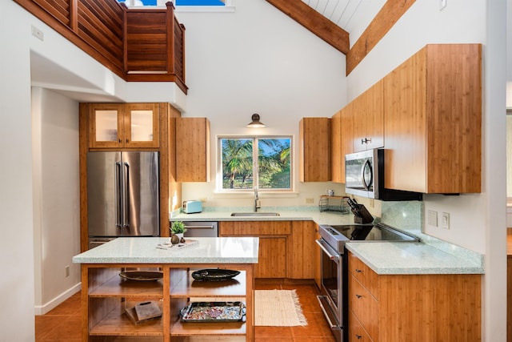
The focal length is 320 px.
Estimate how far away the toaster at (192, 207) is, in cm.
441.0
